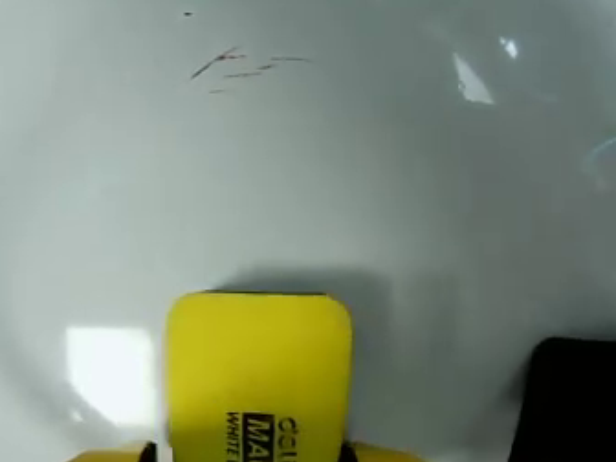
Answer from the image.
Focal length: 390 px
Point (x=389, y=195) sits 13.0 centimetres from the camera.
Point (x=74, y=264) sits 12.2 centimetres from the camera.
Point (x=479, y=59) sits 14.2 centimetres from the camera.
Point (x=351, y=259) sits 12.6 centimetres from the camera.
